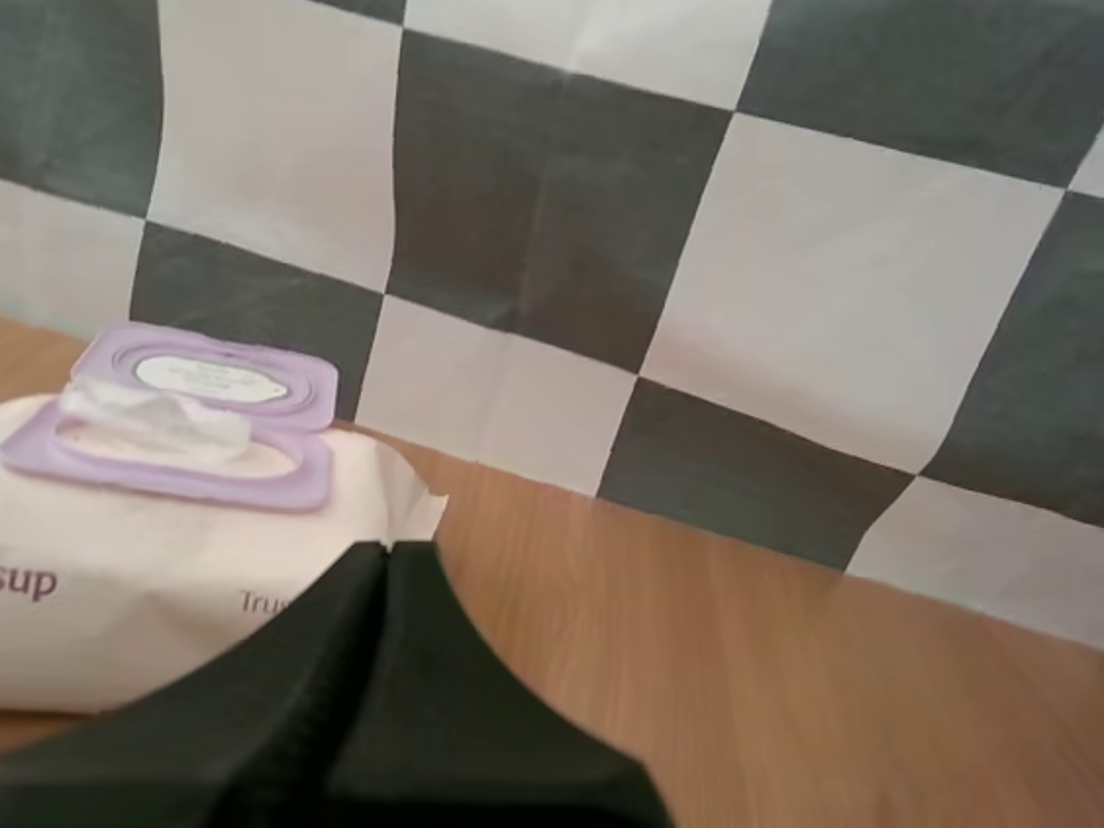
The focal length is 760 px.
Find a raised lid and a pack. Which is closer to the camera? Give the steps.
Raised lid: pixel (206, 375), depth ≈ 35.0 cm
Pack: pixel (124, 544), depth ≈ 23.9 cm
Depths: 23.9 < 35.0
Closer to the camera: pack
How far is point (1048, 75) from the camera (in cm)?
32.6
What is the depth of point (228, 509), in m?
0.258
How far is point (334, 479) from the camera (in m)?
0.289
